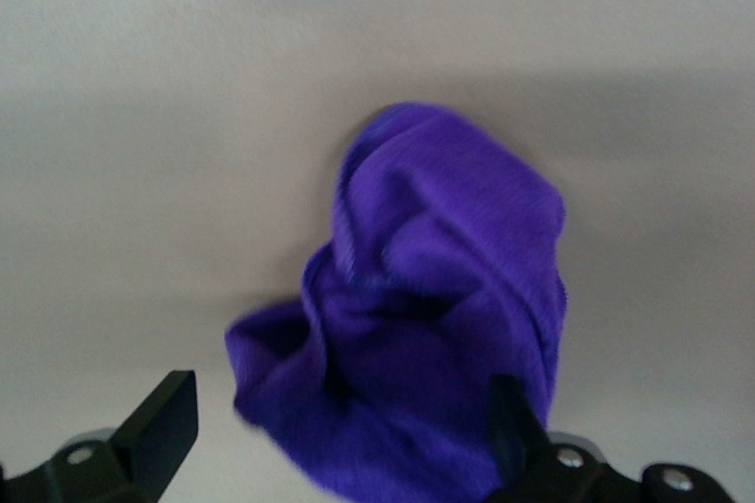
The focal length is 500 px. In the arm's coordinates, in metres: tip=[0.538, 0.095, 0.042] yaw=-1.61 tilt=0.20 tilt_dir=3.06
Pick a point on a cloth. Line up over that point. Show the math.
Cloth: pixel (433, 292)
Where the gripper would land: (348, 384)
Offset right in the picture ≈ 0.028 m
Offset up in the picture ≈ 0.032 m
Picture right, in the arm's axes = (cos(yaw), sin(yaw)) = (cos(-1.61), sin(-1.61)) = (-0.039, -0.999)
Picture up, in the arm's axes = (-sin(yaw), cos(yaw)) = (0.999, -0.039)
Move = offset right * picture right + offset up * picture up = 0.028 * (-0.039, -0.999) + 0.032 * (0.999, -0.039) = (0.031, -0.029) m
New position = tip + move = (0.538, 0.095) + (0.031, -0.029) = (0.569, 0.066) m
Length of the move = sqrt(0.031^2 + (-0.029)^2) = 0.042 m
Lined up already (within 0.02 m)? 0.042 >= 0.02, so no
